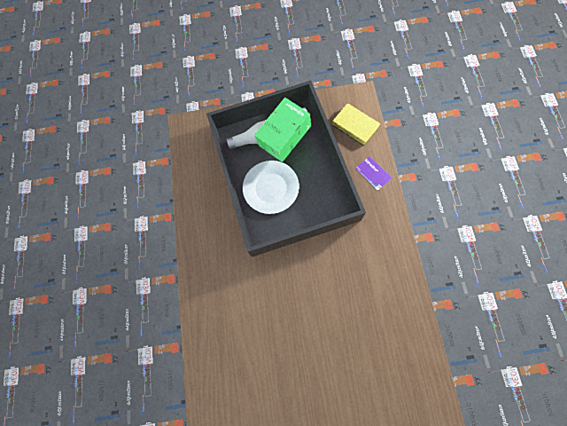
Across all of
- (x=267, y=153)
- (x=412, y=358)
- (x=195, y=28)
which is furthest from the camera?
(x=195, y=28)

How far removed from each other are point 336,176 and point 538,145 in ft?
5.063

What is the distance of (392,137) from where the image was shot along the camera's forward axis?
1.921 metres

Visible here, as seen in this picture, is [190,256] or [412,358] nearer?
[412,358]

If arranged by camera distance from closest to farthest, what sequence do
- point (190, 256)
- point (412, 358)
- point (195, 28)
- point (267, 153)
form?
point (412, 358), point (190, 256), point (267, 153), point (195, 28)

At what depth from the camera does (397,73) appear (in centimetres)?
203.5

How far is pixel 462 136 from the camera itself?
189.7cm

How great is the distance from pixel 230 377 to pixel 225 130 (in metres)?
0.653

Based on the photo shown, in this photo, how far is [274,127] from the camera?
2.827ft

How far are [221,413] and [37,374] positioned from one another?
55.22 inches

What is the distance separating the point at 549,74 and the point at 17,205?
309.2 centimetres

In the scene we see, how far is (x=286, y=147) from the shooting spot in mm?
872

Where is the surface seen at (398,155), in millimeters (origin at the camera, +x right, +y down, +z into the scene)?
(624, -311, 1887)

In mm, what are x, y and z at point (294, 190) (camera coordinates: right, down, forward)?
(30, -60, 927)

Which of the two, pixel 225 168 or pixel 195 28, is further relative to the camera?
pixel 195 28

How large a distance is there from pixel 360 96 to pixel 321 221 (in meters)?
0.397

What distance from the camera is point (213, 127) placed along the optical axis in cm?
92.8

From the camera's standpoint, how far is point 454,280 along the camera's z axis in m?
1.686

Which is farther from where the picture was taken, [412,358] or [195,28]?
[195,28]

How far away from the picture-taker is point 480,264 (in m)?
1.698

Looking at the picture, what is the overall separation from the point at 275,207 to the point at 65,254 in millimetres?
1484

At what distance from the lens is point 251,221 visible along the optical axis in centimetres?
92.3

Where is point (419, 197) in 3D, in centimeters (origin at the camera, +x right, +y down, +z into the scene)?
(71.0, -8.1, 181.4)
